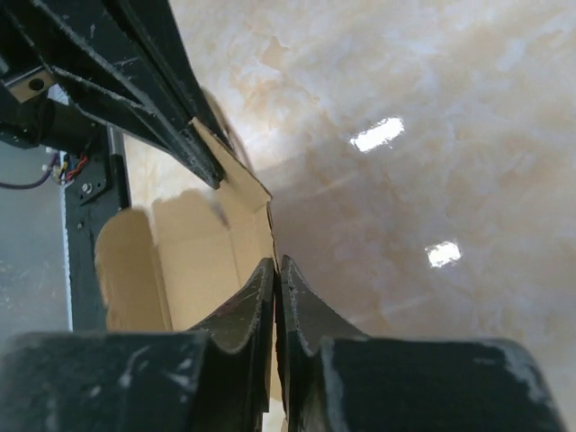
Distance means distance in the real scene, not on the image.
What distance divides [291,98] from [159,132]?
0.216 meters

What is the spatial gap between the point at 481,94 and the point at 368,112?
8.5 centimetres

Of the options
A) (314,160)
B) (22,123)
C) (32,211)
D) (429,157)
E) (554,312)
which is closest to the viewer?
(554,312)

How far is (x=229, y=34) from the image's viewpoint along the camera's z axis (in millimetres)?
399

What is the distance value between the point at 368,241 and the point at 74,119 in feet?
1.372

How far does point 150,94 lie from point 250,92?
263 millimetres

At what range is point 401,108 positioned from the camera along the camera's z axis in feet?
0.929

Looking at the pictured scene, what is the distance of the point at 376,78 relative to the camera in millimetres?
298

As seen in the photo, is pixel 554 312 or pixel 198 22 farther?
pixel 198 22

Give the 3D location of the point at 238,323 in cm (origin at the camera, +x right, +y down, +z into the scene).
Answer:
(-1.1, 2.4, 8.2)

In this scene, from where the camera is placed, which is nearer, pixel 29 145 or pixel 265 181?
pixel 265 181

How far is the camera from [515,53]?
0.247m

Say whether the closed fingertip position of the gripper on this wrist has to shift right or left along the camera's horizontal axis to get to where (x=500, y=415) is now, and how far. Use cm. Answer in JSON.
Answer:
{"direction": "right", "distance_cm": 2.2}

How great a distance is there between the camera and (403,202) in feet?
0.891

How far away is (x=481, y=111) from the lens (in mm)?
253

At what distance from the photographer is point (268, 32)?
369 mm

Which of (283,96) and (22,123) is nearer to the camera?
(283,96)

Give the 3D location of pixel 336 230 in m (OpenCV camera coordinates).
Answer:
(0.040, 0.010, 0.296)

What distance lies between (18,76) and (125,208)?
0.325 m

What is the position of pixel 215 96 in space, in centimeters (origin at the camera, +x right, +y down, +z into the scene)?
(-8.1, -13.7, 39.5)

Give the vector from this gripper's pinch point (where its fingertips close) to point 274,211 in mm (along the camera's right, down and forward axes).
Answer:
(-9, -27, 183)

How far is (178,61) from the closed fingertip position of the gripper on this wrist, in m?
0.087

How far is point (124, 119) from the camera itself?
0.514ft

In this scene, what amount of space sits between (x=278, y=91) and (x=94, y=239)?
1.015 feet

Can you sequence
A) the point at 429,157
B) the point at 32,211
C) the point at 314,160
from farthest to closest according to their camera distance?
the point at 32,211
the point at 314,160
the point at 429,157

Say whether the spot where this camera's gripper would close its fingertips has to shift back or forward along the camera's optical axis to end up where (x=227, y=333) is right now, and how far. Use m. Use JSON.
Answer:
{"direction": "back", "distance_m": 0.075}

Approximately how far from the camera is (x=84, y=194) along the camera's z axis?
480 millimetres
